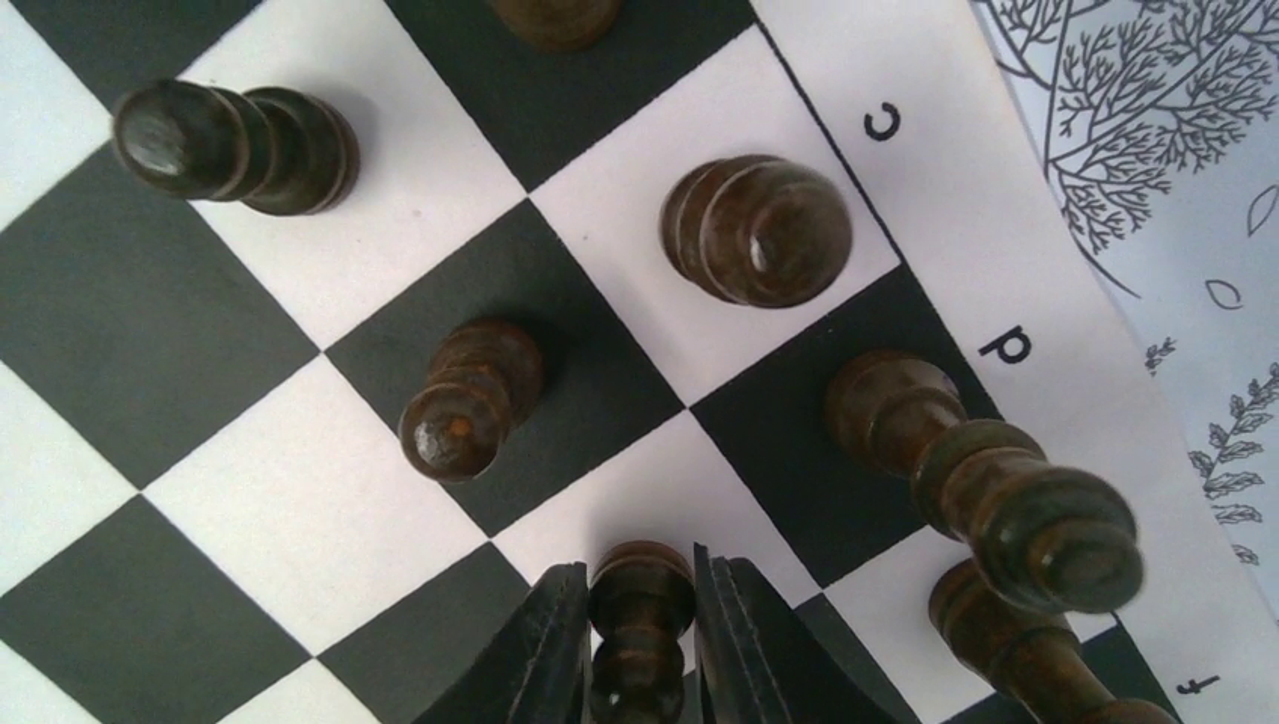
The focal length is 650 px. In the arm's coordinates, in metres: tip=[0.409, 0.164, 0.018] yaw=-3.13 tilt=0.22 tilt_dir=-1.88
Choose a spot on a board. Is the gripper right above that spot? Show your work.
Board: pixel (251, 579)
Where the gripper would land: (655, 598)
Error right in the image ≈ -0.063 m
Error up in the image ≈ 0.001 m
Image right, in the arm's axes = (cos(yaw), sin(yaw)) = (cos(-3.13), sin(-3.13)) = (-1.000, -0.012)
Image up, in the arm's axes = (-sin(yaw), cos(yaw)) = (0.012, -1.000)
Move = error right × image right + error up × image up = -0.063 × (-1.000, -0.012) + 0.001 × (0.012, -1.000) = (0.063, 0.000) m
New position = tip + move = (0.409, 0.164) + (0.063, 0.000) = (0.472, 0.164) m
Distance to move = √(0.063² + 0.000²) = 0.063 m
Lined up (within 0.02 m)? 0.063 ≥ 0.02, so no
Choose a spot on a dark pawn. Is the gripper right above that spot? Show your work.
Dark pawn: pixel (260, 147)
Where the gripper would land: (655, 598)
Error right in the image ≈ -0.040 m
Error up in the image ≈ 0.062 m
Image right, in the arm's axes = (cos(yaw), sin(yaw)) = (cos(-3.13), sin(-3.13)) = (-1.000, -0.012)
Image up, in the arm's axes = (-sin(yaw), cos(yaw)) = (0.012, -1.000)
Move = error right × image right + error up × image up = -0.040 × (-1.000, -0.012) + 0.062 × (0.012, -1.000) = (0.041, -0.062) m
New position = tip + move = (0.409, 0.164) + (0.041, -0.062) = (0.450, 0.102) m
Distance to move = √(0.041² + (-0.062)²) = 0.074 m
Lined up (within 0.02 m)? 0.074 ≥ 0.02, so no
